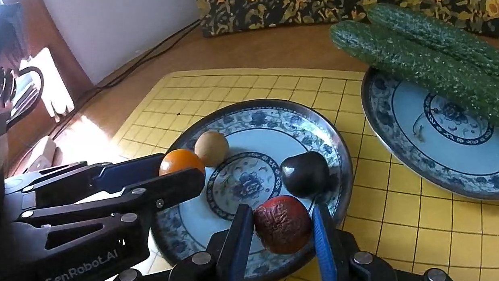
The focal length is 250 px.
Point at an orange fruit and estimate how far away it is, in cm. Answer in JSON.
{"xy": [179, 159], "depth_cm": 15.1}
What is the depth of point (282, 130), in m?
0.194
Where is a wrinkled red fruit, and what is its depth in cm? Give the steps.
Position in the image: (282, 221)
Edge pixels: (270, 198), (296, 251)
Span in the image = √((296 - 270)² + (251 - 198)²) = 59 px
Physical span ≈ 2.9 cm
Depth = focal length × physical span / span in the image = 250 × 2.9 / 59 = 12.3 cm
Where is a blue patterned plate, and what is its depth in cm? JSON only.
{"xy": [264, 132], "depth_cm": 19.8}
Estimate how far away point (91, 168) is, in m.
0.126
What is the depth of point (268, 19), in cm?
33.8
